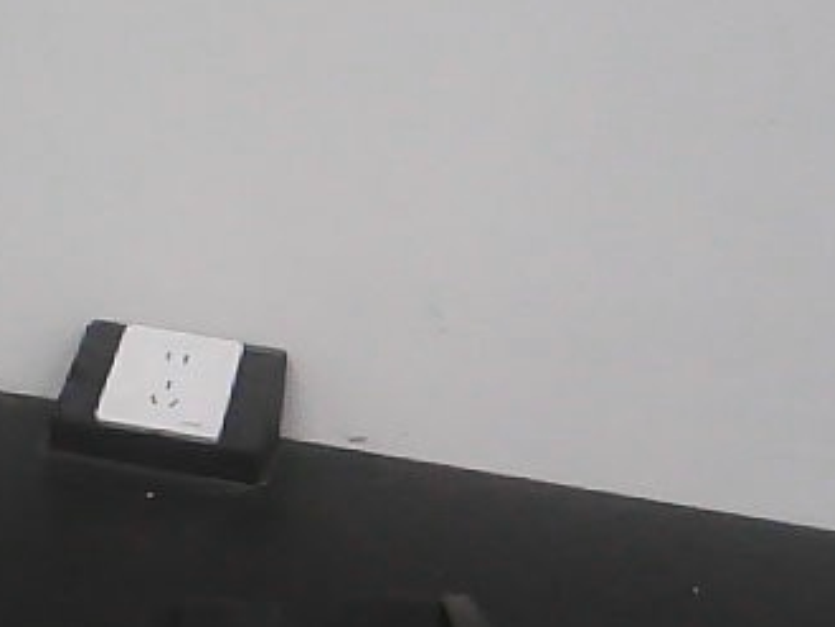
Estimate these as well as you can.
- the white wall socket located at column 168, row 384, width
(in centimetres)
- The white wall socket located at column 168, row 384: about 8.3 cm.
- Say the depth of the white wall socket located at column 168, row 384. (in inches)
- 33.3 in from the camera.
